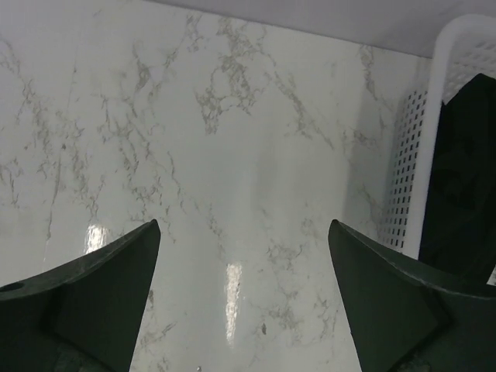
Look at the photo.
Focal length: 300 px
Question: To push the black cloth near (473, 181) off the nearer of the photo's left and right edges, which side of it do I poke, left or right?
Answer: left

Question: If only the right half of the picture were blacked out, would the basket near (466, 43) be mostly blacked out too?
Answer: yes

